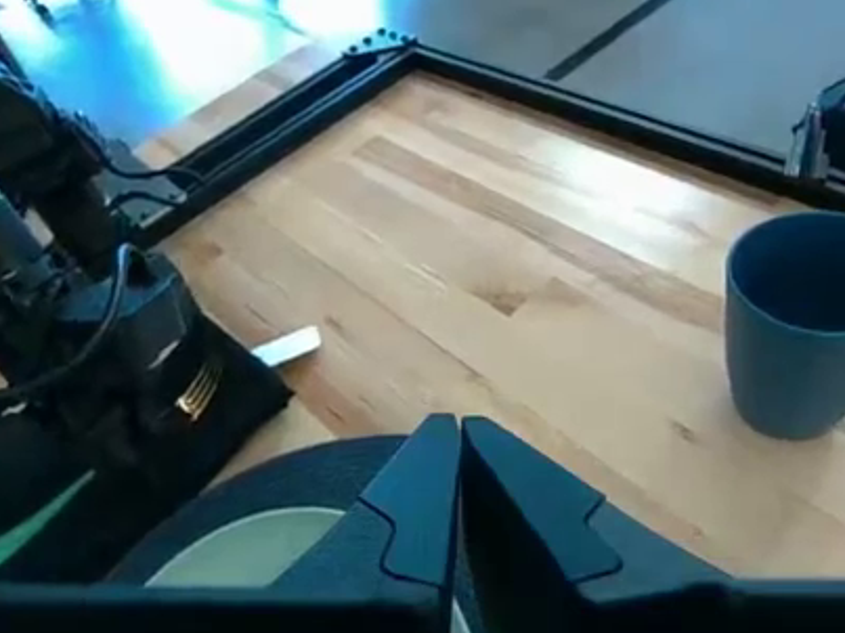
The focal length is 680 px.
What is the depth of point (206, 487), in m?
0.433
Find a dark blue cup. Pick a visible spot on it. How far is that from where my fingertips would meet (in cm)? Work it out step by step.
Where the fingertips would meet: at (478, 454), depth ≈ 10.9 cm
Dark blue cup: at (825, 273), depth ≈ 33.9 cm
Ahead = object depth - fingertip depth = 33.9 - 10.9 = 23.0 cm
Right of the fingertips ≈ 19.6 cm
Down from the fingertips ≈ -5.1 cm
Straight-line distance = √(ahead² + right² + down²) = √(23.0² + 19.6² + (-5.1)²) = 30.6 cm
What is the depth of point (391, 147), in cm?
63.9
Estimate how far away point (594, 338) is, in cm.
43.7
